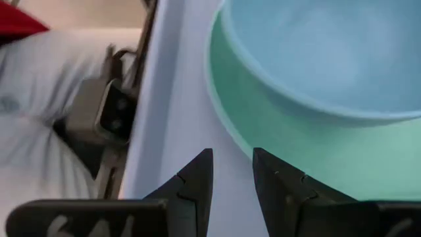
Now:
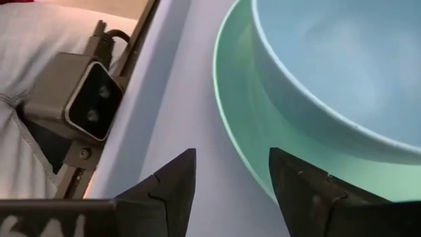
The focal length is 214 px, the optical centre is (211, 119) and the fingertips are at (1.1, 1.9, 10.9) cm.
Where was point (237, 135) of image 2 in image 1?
[239, 127]
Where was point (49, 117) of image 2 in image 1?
[84, 131]
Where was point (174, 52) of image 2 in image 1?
[175, 58]
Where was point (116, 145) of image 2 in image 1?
[138, 147]
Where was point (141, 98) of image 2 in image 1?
[152, 104]
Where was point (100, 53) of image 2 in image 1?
[113, 72]
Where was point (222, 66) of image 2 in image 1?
[216, 68]
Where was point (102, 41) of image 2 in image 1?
[113, 62]
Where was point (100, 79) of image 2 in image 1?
[117, 95]
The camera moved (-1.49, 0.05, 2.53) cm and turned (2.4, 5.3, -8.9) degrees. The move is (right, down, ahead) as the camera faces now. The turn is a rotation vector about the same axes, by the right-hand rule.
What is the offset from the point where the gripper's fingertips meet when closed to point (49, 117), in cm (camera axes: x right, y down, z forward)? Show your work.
Same point in image 1: (84, 131)
Lens distortion: small
With the camera's turn undone = (84, 131) rotated by (-2.4, -5.3, 8.9) degrees = (54, 118)
Parallax in x = 54 - 49 = 5 px, too small to triangulate
Depth ≈ 11.5 cm
Right of the camera ≈ -8.9 cm
Down from the camera ≈ -0.1 cm
Offset = (right, down, depth) - fingertips = (-8.9, -0.1, 11.5) - (1.1, 1.9, 10.9) = (-10.0, -2.0, 0.6) cm
Would closing now pinch that exact spot? no
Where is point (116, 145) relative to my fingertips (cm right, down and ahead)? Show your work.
Same point in image 1: (138, 147)
Lens distortion: small
With the camera's turn undone = (138, 147) rotated by (-2.4, -5.3, 8.9) degrees = (110, 144)
Parallax in x = 110 - 116 = -6 px, too small to triangulate
Depth ≈ 13.8 cm
Right of the camera = (x - centre x) · depth / focal length = (116 - 211) · 13.8 / 214 = -6.1 cm
Down from the camera = (y - centre y) · depth / focal length = (145 - 119) · 13.8 / 214 = 1.7 cm
Offset = (right, down, depth) - fingertips = (-6.1, 1.7, 13.8) - (1.1, 1.9, 10.9) = (-7.2, -0.2, 2.9) cm
Would closing now pinch that exact spot? no
